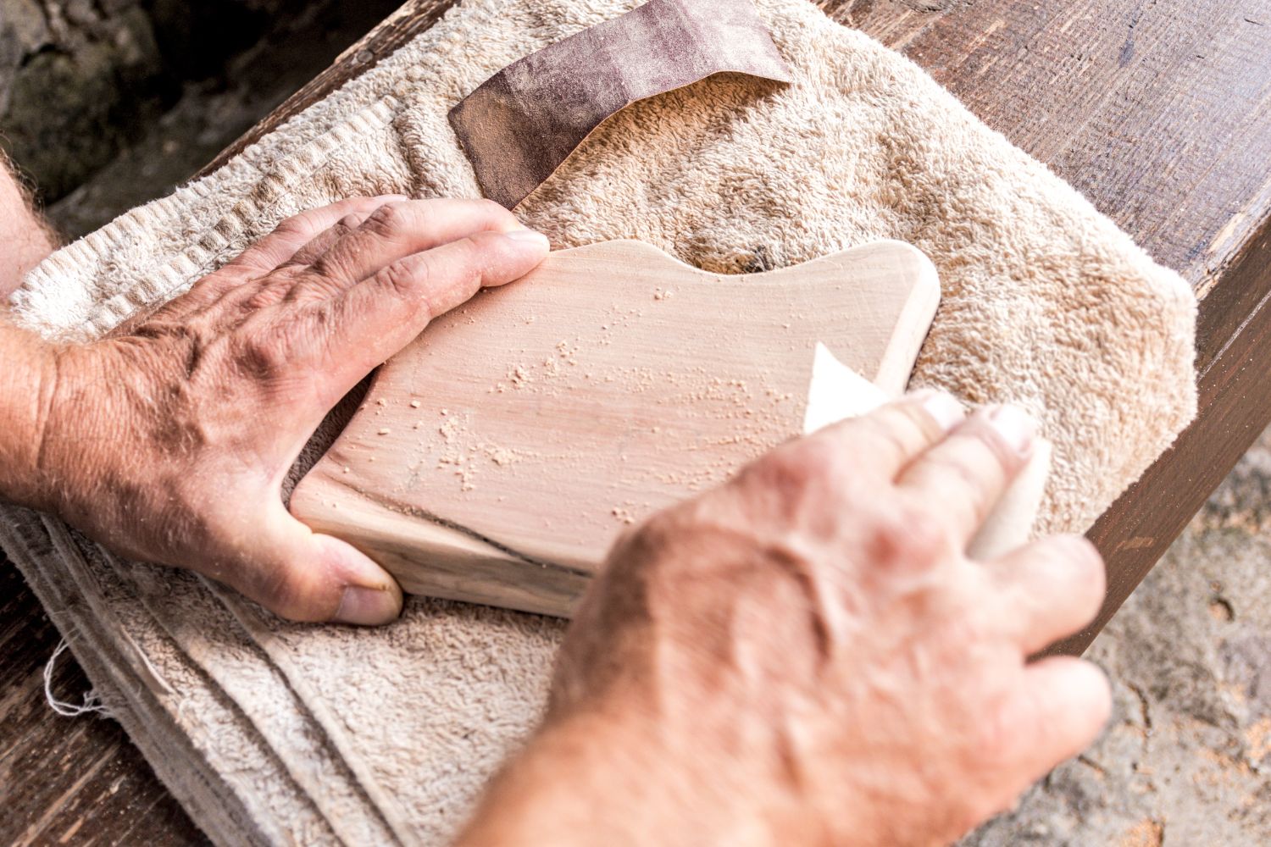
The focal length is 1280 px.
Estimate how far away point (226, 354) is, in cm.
47.1
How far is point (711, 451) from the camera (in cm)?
42.8
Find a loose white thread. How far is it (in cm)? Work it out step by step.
Location: (66, 706)
Edges: (46, 661), (103, 716)
Apparent span = sqrt((103 - 46)^2 + (716 - 661)^2) = 79 px
True span ≈ 3.0 cm
Depth = focal length * true span / apparent span = 1280 * 3.0 / 79 = 48.6 cm
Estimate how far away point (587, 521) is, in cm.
42.8
